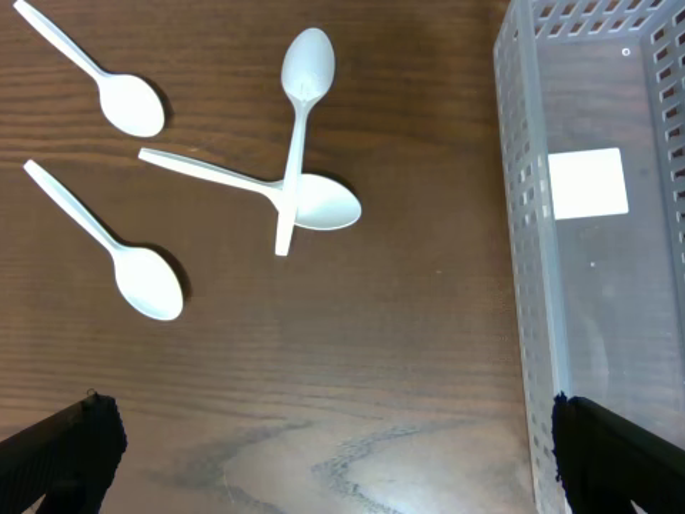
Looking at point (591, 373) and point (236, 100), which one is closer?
point (591, 373)

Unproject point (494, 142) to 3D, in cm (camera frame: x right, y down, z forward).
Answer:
(10.5, -8.0, 32.4)

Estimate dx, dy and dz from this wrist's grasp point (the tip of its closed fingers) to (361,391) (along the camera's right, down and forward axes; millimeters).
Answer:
(16, 57, 218)

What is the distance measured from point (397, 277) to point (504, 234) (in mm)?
78

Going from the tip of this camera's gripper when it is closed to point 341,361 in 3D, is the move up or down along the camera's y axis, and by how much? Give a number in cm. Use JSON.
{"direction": "down", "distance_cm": 3.8}

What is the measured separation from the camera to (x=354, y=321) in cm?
31.7

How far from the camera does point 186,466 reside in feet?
1.03

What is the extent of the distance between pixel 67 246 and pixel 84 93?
115 mm

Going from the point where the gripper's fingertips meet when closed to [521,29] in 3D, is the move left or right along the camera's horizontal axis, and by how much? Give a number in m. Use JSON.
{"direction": "right", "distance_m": 0.096}

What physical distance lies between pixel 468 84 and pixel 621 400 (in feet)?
0.77

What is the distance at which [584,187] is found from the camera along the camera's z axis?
317 millimetres

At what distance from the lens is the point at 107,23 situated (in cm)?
34.3

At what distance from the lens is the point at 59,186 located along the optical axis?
1.094ft

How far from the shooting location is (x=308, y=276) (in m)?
0.32

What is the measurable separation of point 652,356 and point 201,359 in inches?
11.89

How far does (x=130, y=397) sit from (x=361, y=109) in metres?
0.26

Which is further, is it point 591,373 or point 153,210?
point 153,210

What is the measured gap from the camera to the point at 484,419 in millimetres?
309

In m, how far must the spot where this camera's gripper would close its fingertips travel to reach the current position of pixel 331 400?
0.23

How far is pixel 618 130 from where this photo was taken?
319mm

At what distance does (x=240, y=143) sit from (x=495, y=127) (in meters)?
0.18

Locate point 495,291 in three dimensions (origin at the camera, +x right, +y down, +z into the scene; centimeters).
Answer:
(10.3, 2.4, 31.5)

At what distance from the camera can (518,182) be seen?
0.28m

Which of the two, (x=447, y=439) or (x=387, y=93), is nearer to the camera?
(x=447, y=439)

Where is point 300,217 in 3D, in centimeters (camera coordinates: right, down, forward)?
(-2.9, -2.7, 31.5)
